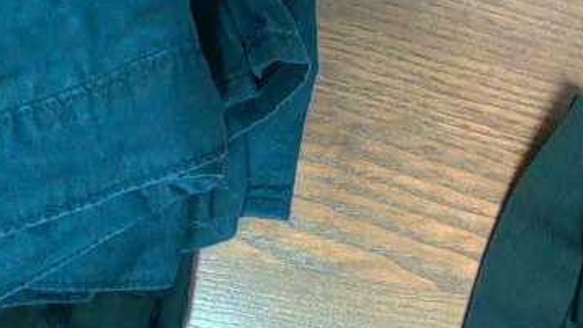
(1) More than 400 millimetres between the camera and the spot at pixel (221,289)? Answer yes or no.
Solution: no
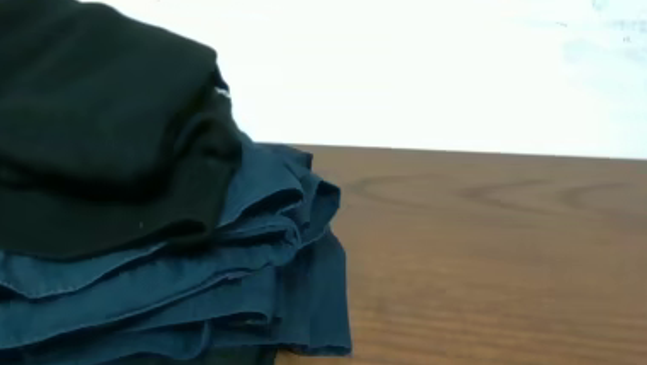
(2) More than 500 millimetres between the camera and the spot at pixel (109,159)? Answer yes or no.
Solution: no
